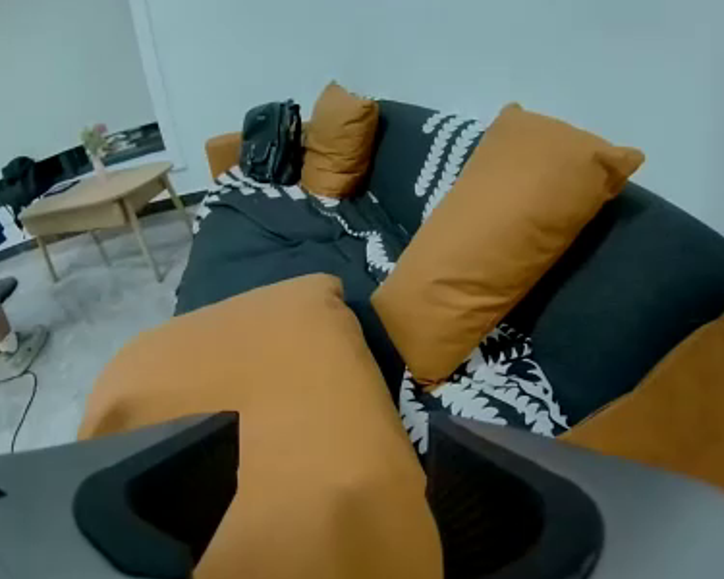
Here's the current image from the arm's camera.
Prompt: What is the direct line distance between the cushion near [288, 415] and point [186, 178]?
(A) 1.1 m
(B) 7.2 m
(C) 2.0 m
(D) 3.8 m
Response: C

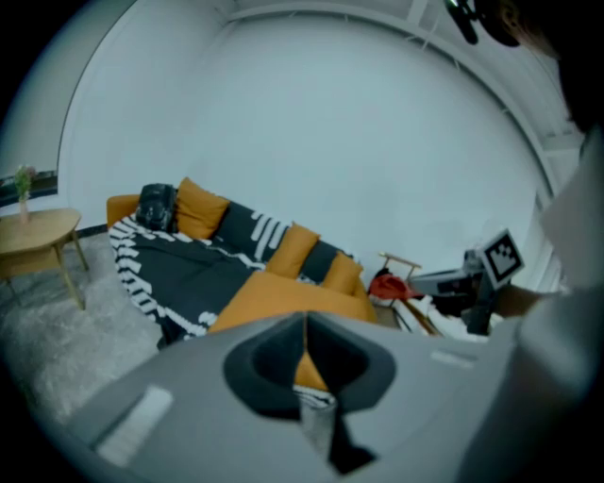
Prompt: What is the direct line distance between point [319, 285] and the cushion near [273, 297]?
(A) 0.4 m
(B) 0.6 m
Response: A

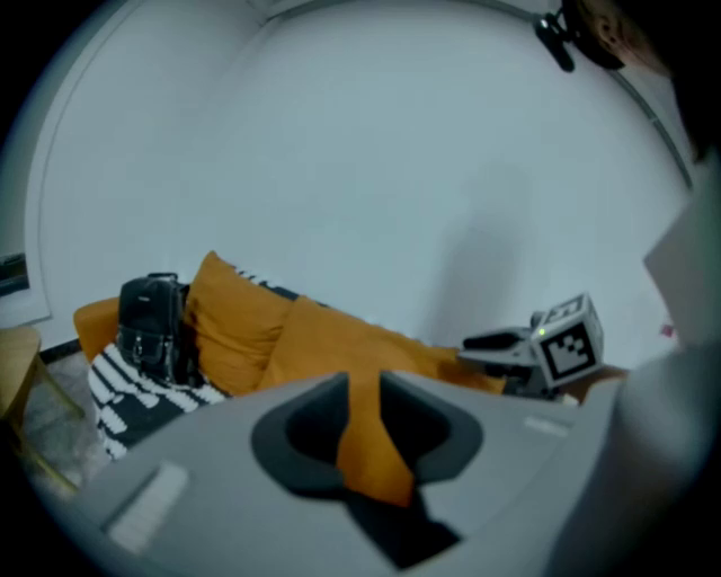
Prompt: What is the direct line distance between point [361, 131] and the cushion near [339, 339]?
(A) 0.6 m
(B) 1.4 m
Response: A

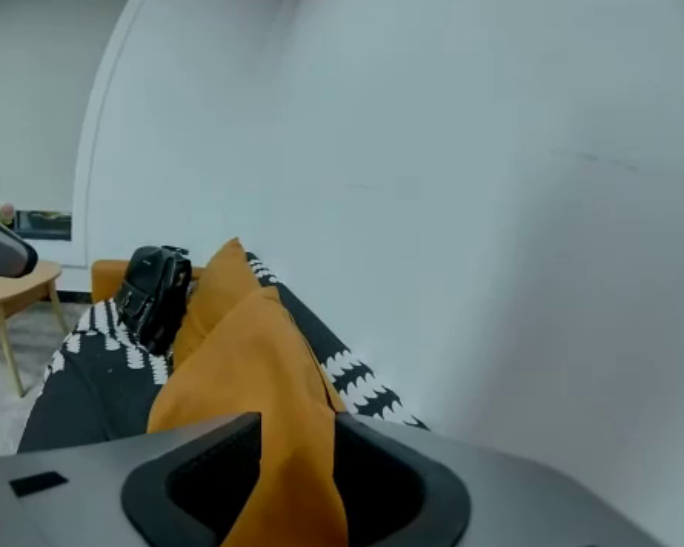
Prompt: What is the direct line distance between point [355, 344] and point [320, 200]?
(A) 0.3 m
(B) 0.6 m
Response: A

